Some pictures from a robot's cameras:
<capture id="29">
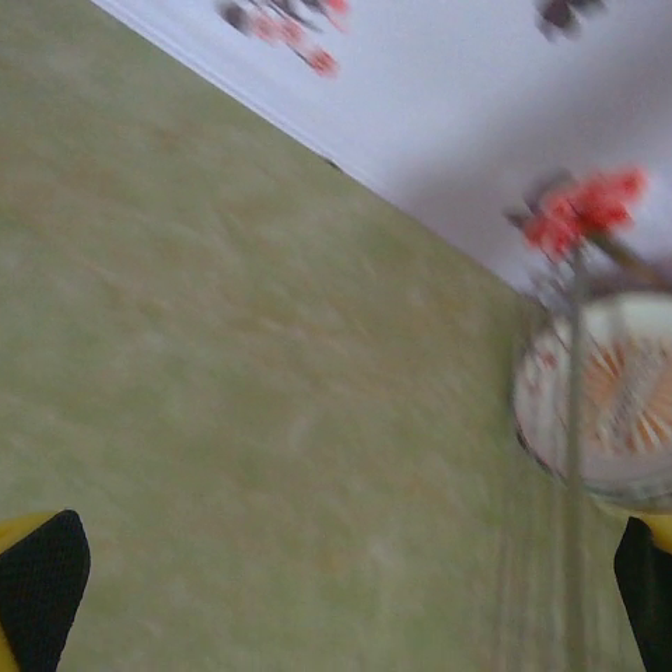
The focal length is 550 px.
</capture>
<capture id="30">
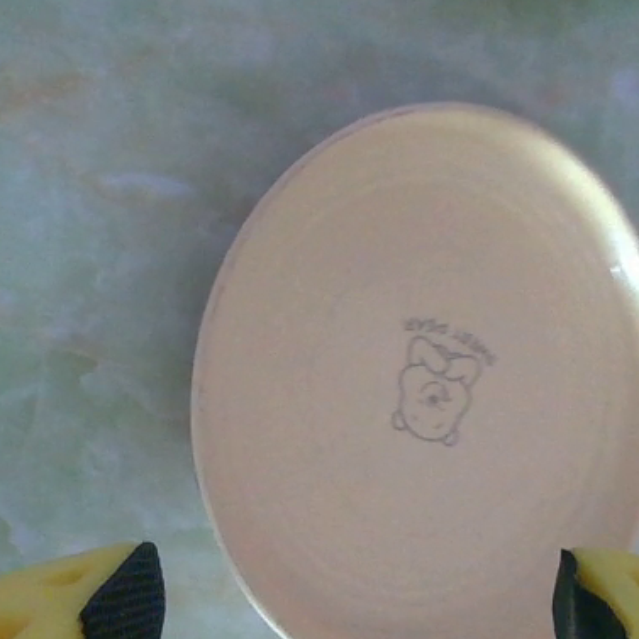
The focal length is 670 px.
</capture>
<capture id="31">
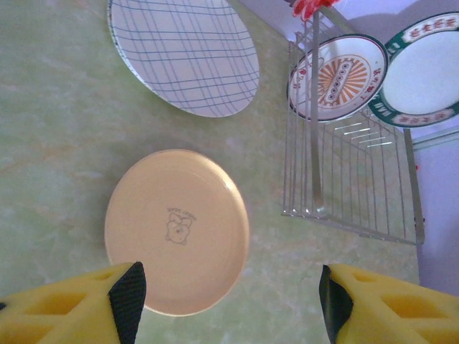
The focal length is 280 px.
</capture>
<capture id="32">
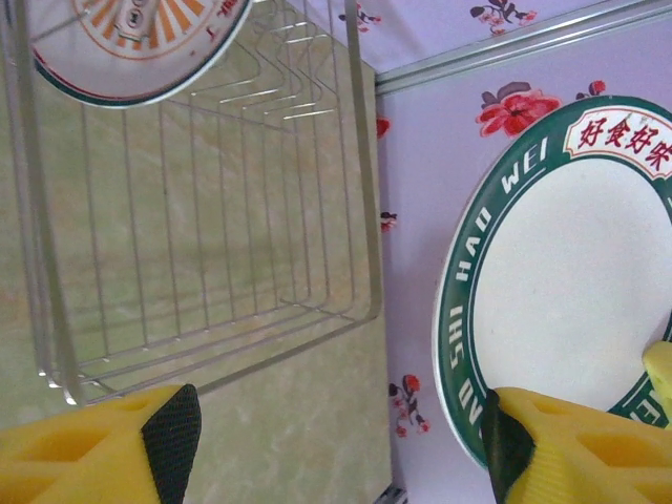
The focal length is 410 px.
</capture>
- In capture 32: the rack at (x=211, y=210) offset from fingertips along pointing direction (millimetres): 299
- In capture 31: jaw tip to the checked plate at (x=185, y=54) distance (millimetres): 403
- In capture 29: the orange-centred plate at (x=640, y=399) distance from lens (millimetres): 425
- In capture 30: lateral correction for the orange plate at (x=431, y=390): right
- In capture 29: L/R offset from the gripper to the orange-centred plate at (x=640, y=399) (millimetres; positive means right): +222
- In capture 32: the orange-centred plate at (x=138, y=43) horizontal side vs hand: left
